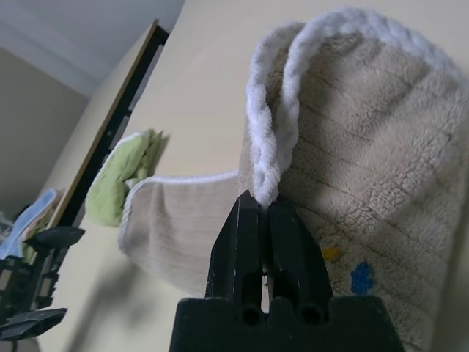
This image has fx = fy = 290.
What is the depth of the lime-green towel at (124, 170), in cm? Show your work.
Real span ≈ 17.8 cm
Edge pixels: (94, 222), (150, 129)
Apparent span = √((150 − 94)² + (222 − 129)²) = 109 px
Distance = focal length × real span / apparent span = 290 × 17.8 / 109 = 47.4 cm
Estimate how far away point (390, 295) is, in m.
0.113
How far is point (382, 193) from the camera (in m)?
0.114
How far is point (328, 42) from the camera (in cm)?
12.4
